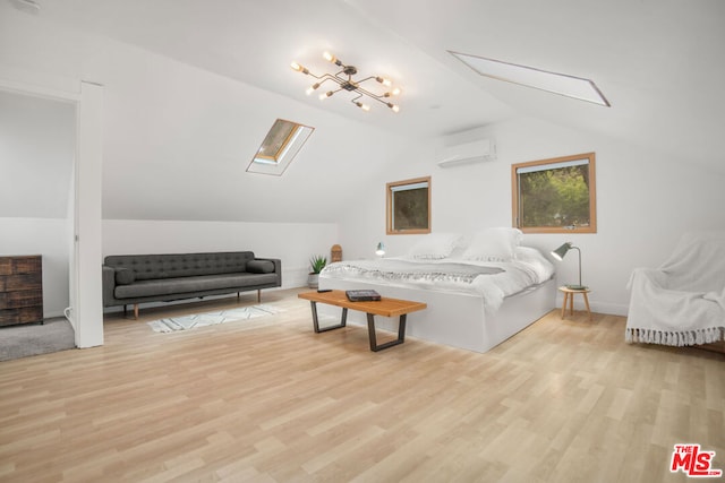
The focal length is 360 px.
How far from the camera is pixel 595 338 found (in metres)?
3.44

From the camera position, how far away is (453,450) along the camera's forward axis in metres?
1.68

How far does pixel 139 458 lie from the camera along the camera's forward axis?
64.8 inches

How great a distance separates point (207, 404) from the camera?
2.18 m

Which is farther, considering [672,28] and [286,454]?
[286,454]

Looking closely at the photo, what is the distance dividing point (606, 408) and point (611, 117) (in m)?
2.34

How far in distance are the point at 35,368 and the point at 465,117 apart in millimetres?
5421

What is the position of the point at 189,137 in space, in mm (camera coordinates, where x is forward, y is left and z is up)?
(4457, 2158, 1302)

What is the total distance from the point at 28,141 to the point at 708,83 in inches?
223

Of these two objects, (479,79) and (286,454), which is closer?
(286,454)

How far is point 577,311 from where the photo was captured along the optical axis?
15.2 feet

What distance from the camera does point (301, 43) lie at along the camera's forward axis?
3148 mm

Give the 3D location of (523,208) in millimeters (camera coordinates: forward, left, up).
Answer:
(5223, -2363, 481)

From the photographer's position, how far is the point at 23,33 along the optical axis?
2.94m

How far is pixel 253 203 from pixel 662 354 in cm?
556

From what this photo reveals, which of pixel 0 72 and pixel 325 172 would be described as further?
pixel 325 172

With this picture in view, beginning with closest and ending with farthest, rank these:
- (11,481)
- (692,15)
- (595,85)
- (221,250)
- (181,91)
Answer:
(692,15) → (11,481) → (595,85) → (181,91) → (221,250)

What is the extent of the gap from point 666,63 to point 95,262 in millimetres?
4291

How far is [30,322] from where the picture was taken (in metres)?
4.12

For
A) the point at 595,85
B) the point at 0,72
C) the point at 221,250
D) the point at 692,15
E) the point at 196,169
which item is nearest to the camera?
the point at 692,15

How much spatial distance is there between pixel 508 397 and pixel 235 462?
5.26 ft

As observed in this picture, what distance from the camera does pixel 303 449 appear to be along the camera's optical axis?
5.57 feet

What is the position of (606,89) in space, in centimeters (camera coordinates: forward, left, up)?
(227, -155, 97)
